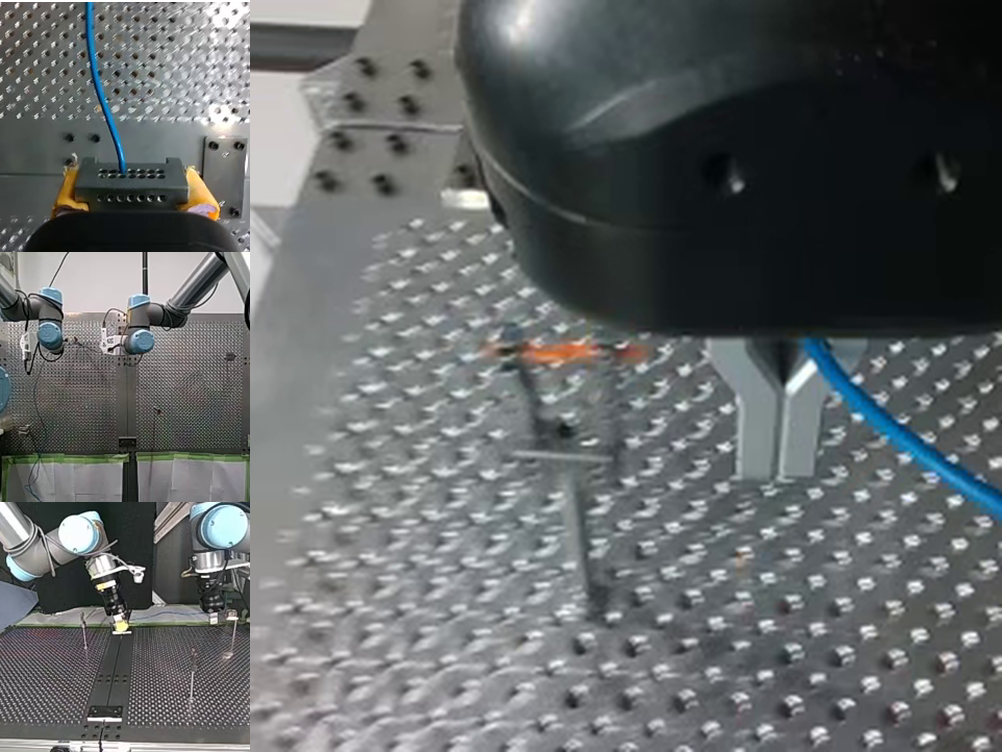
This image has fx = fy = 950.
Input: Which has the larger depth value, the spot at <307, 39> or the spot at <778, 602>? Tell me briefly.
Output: the spot at <307, 39>
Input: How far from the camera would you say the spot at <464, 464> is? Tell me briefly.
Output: Roughly 41.7 cm from the viewpoint.
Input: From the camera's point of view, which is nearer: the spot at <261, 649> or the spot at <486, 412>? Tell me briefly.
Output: The spot at <261, 649> is closer to the camera.
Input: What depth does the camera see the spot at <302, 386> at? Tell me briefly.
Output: I'd estimate 43.9 cm.
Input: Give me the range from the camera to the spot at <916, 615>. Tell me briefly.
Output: It's 36.8 cm away.
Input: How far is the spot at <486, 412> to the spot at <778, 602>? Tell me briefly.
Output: Approximately 15.3 cm.
